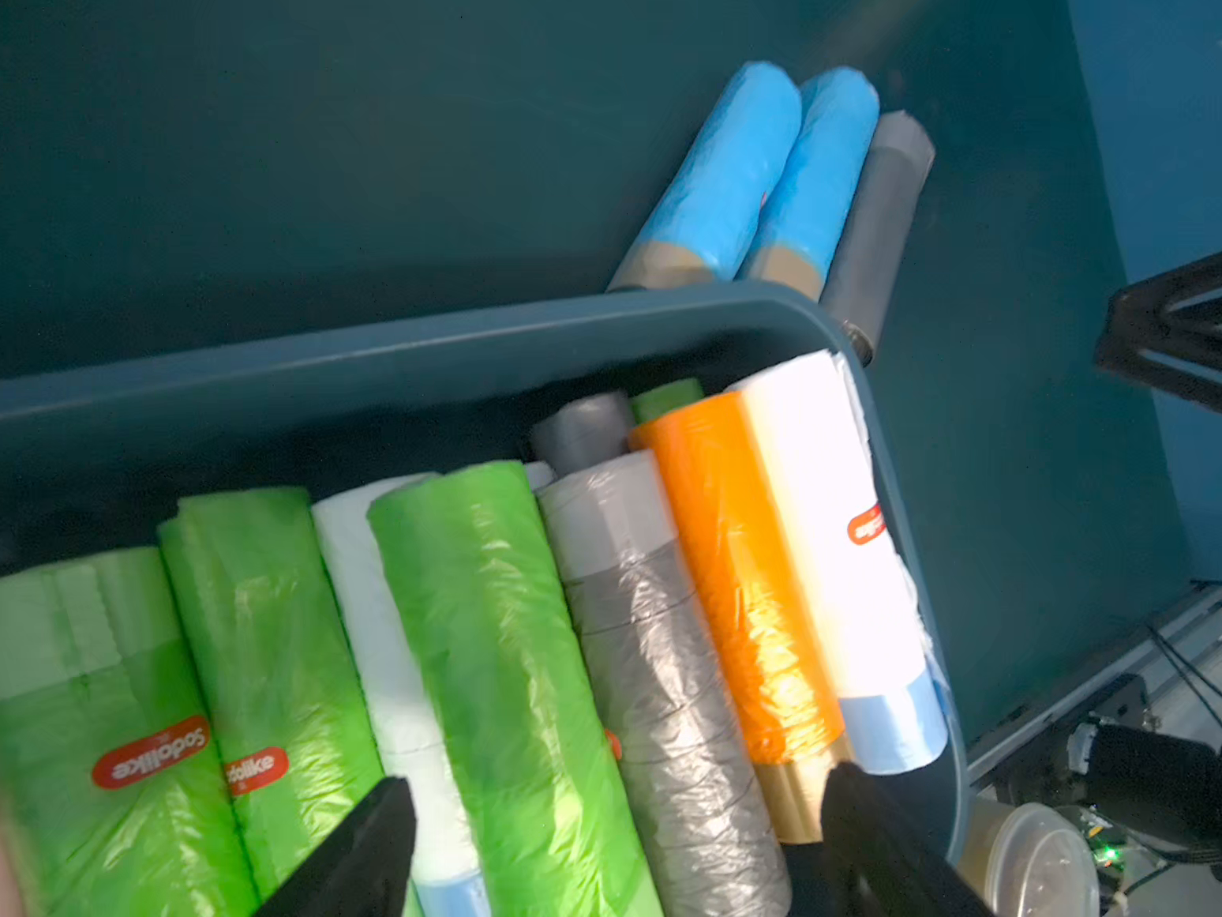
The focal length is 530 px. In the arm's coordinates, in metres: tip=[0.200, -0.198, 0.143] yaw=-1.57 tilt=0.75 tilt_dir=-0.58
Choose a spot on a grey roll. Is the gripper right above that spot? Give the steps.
Grey roll: at (714, 852)
Going straight down, the gripper lands at: (526, 708)
Gap right in the picture ≈ 0.059 m
Gap up in the picture ≈ -0.046 m
Picture right, in the arm's axes = (cos(yaw), sin(yaw)) = (cos(-1.57), sin(-1.57)) = (0.001, -1.000)
Picture up, in the arm's axes = (-sin(yaw), cos(yaw)) = (1.000, 0.001)
Move = gap right × picture right + gap up × picture up = 0.059 × (0.001, -1.000) + (-0.046) × (1.000, 0.001) = (-0.046, -0.059) m
New position = tip + move = (0.200, -0.198) + (-0.046, -0.059) = (0.154, -0.257) m
Distance to move = √((-0.046)² + (-0.059)²) = 0.075 m
Lined up (within 0.02 m)? 0.075 ≥ 0.02, so no
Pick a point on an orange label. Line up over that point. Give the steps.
Orange label: at (145, 757)
Going straight down, the gripper lands at: (526, 708)
Gap right in the picture ≈ -0.086 m
Gap up in the picture ≈ -0.010 m
Picture right, in the arm's axes = (cos(yaw), sin(yaw)) = (cos(-1.57), sin(-1.57)) = (0.001, -1.000)
Picture up, in the arm's axes = (-sin(yaw), cos(yaw)) = (1.000, 0.001)
Move = gap right × picture right + gap up × picture up = -0.086 × (0.001, -1.000) + (-0.010) × (1.000, 0.001) = (-0.010, 0.086) m
New position = tip + move = (0.200, -0.198) + (-0.010, 0.086) = (0.190, -0.112) m
Distance to move = √((-0.010)² + 0.086²) = 0.087 m
Lined up before moving (within 0.02 m)? 0.087 ≥ 0.02, so no
